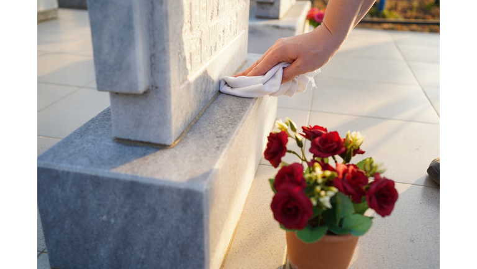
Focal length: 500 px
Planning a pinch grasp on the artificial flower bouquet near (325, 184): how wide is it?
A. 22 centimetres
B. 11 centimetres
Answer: A
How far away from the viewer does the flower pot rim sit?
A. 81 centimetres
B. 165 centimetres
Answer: A
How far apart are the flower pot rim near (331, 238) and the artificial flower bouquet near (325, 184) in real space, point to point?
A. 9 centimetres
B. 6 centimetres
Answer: A
